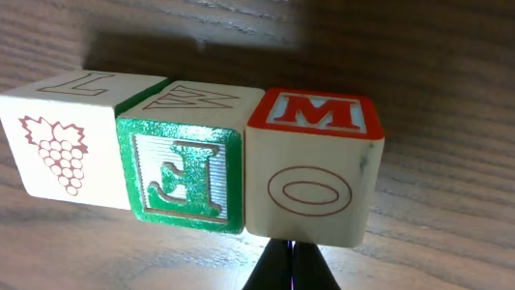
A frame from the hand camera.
Prompt: If the green-faced cube located at (180, 130) were dragged vertically to the bottom of the photo, would the bottom-right quarter contain it?
1) no 2) yes
Response: 1

Prompt: If the goal is to get the green-faced cube located at (180, 130) nearer the photo's vertical midline, should I tap its left or right side?
1) left 2) right
Response: 1

